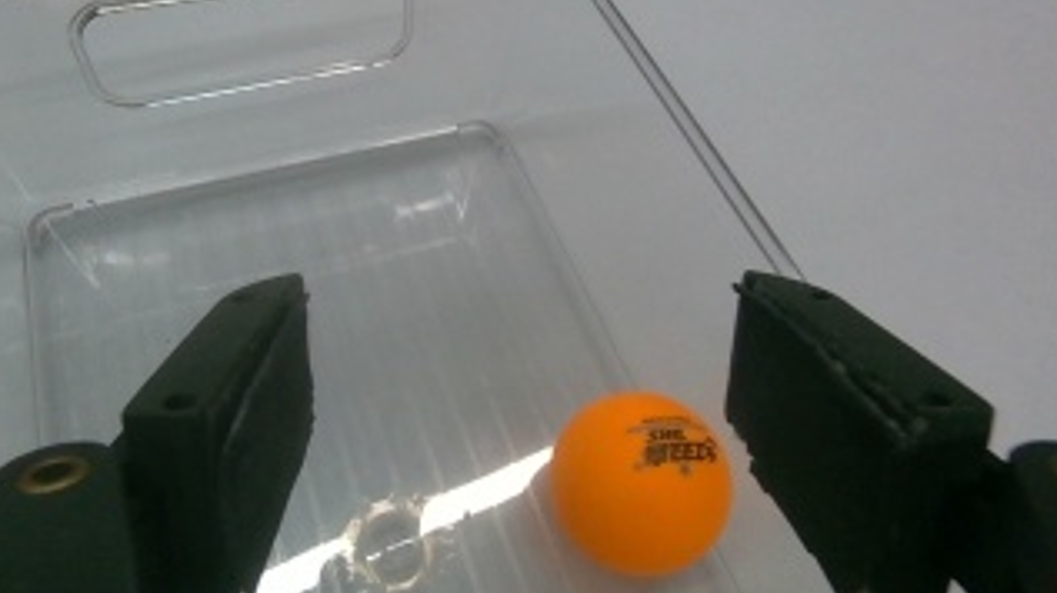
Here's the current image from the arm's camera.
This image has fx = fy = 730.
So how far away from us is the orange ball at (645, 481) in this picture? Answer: 0.149 m
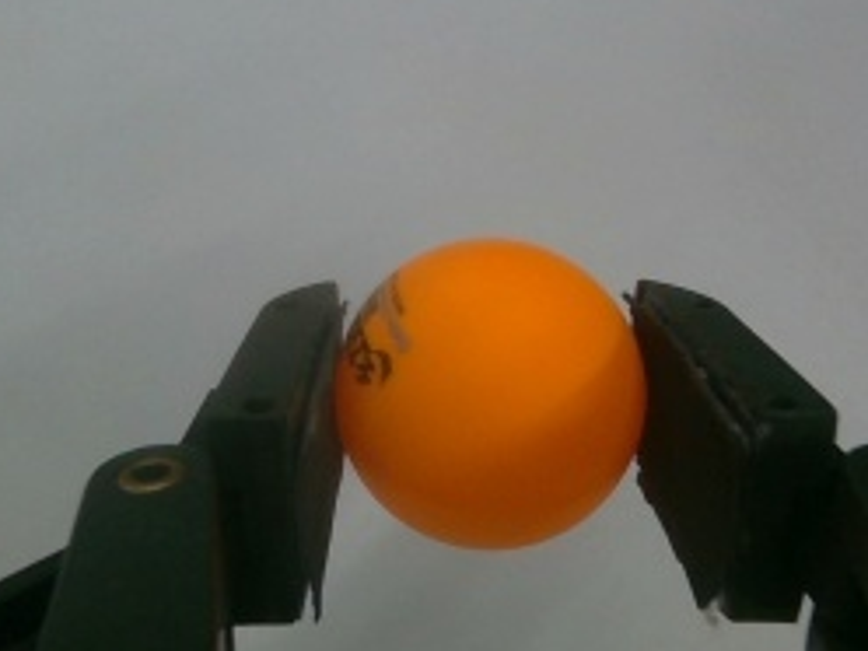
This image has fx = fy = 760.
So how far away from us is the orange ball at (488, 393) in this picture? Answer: 0.072 m
